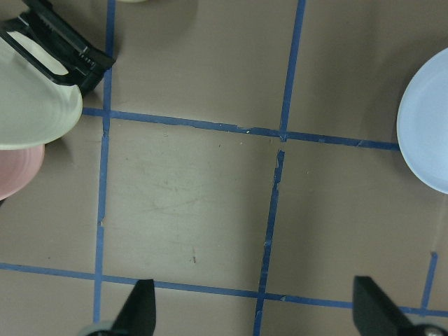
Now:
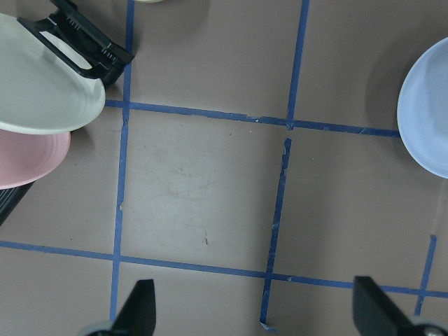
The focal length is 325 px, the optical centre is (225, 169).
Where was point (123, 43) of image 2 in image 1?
[103, 46]
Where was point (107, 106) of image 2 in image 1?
[85, 114]
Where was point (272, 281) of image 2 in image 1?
[265, 301]
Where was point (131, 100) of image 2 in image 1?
[112, 108]
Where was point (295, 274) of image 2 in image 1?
[289, 294]
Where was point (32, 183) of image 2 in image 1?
[3, 200]
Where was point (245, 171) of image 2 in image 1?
[235, 185]
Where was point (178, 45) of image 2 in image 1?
[163, 49]
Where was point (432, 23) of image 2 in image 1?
[434, 29]
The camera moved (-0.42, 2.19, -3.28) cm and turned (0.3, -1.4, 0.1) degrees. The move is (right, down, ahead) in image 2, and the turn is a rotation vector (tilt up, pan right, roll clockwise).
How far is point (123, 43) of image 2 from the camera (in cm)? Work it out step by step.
Match in image 1: (103, 46)
Lens distortion: small
Corrected for the turn = (103, 46) rotated by (-0.3, 1.4, -0.1) degrees = (112, 49)
Disparity in x = 112 - 123 = -11 px
Pixels from centre = 112 - 225 = -113 px
Depth = (focal length * move right - pixels from centre * move ahead) / disparity = (325 * (-0.42) - (-113) * (-3.28)) / (-11) = (-136.5 - 370.64) / (-11) = -507.14 / (-11) = 46.1 cm
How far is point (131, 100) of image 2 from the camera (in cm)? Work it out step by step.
Match in image 1: (112, 108)
Lens distortion: small
Corrected for the turn = (112, 108) rotated by (-0.3, 1.4, -0.1) degrees = (121, 110)
Disparity in x = 121 - 131 = -10 px
Pixels from centre = 121 - 225 = -104 px
Depth = (focal length * move right - pixels from centre * move ahead) / disparity = (325 * (-0.42) - (-104) * (-3.28)) / (-10) = (-136.5 - 341.12) / (-10) = -477.62 / (-10) = 47.8 cm
